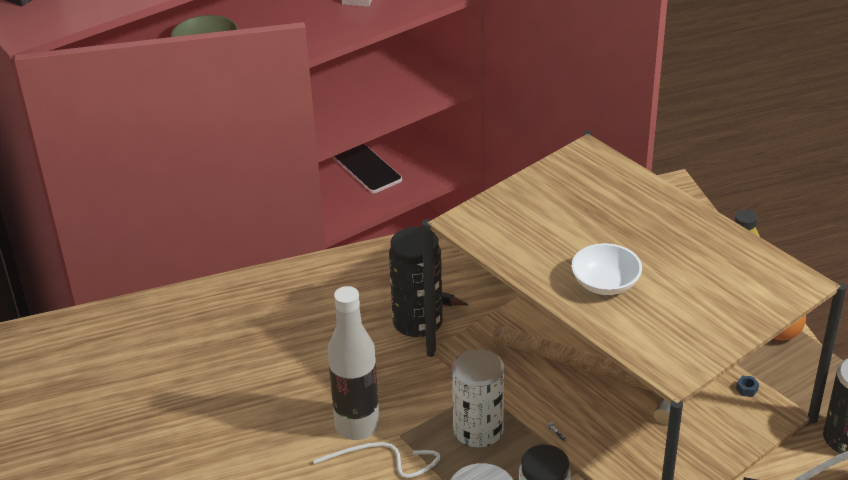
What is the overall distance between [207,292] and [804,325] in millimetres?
860

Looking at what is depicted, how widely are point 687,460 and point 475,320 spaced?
384 mm

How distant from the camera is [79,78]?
6.999 feet

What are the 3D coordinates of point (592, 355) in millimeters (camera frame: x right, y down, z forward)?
(229, 157, 1934)

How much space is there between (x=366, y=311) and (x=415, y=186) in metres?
0.797

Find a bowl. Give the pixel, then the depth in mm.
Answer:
[606,268], 1757 mm

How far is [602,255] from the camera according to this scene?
5.775 feet

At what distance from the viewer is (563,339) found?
199.7cm

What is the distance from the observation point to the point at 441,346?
199.2cm

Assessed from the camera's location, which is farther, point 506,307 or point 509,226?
point 506,307

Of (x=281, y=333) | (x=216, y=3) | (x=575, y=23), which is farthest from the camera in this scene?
(x=216, y=3)

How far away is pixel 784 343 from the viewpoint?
1.989 m

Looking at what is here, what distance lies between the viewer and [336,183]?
2845 millimetres

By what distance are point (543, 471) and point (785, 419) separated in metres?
0.378

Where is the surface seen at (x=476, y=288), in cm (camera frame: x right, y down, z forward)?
(7.7, 7.2, 209.6)

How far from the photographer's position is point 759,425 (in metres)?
1.862

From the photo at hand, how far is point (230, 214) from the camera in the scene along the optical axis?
7.687ft

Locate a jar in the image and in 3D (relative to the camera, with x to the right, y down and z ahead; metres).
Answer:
(412, 282), at (-0.016, 0.058, 1.946)

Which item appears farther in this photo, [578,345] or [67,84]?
[67,84]
